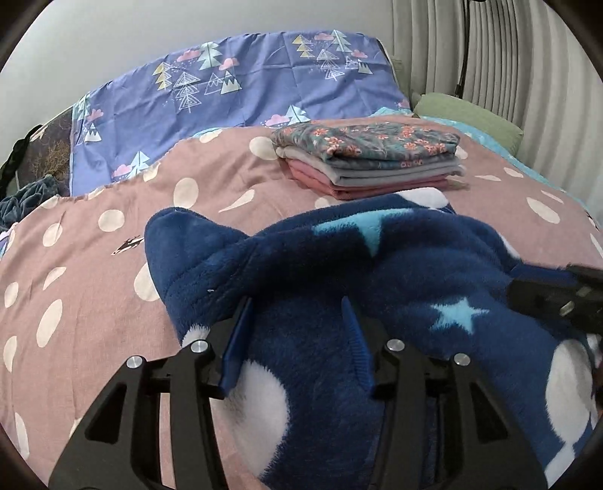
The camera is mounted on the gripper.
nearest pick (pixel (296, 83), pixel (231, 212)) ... Pixel (231, 212).
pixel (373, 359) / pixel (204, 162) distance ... 0.500 metres.
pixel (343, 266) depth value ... 0.116 metres.
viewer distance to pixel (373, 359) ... 0.071 metres.
